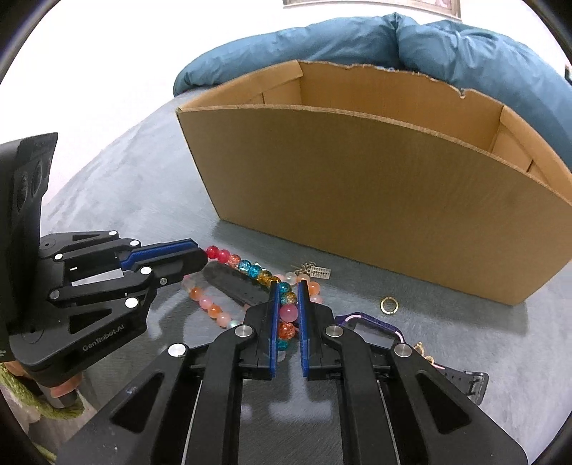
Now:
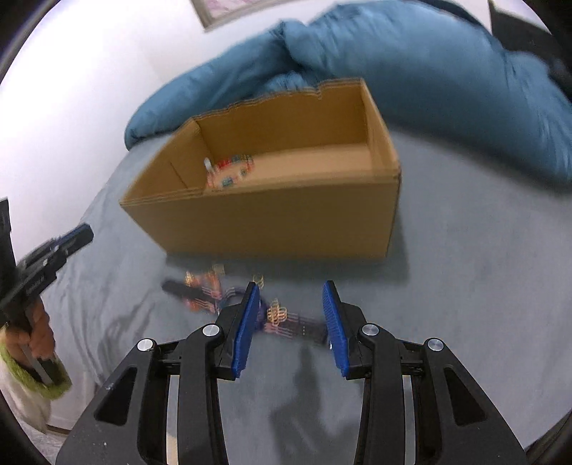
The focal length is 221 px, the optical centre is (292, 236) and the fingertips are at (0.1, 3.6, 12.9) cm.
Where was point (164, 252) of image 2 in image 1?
[214, 218]
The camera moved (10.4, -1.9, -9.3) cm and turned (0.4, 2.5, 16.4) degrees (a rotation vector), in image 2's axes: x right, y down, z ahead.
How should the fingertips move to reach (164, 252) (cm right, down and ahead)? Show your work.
Match in image 1: (214, 218)
Lens distortion: too large to triangulate
Depth: about 29.7 cm
Right of the camera: about -19.5 cm
Down from the camera: about 2.5 cm
Offset = (right, down, depth) - fingertips = (-19.5, 2.5, 29.7) - (0.1, 3.6, 12.9) = (-19.6, -1.1, 16.8) cm
Between the fingers? no
